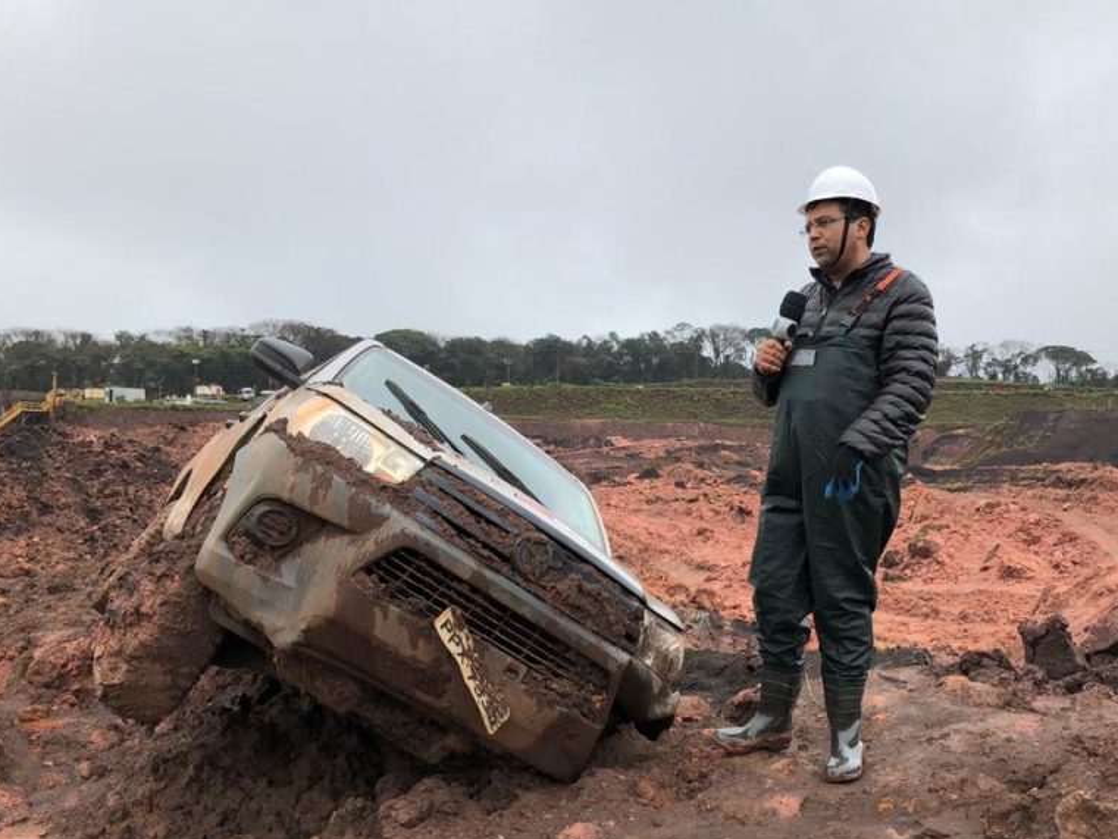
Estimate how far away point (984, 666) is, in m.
5.359
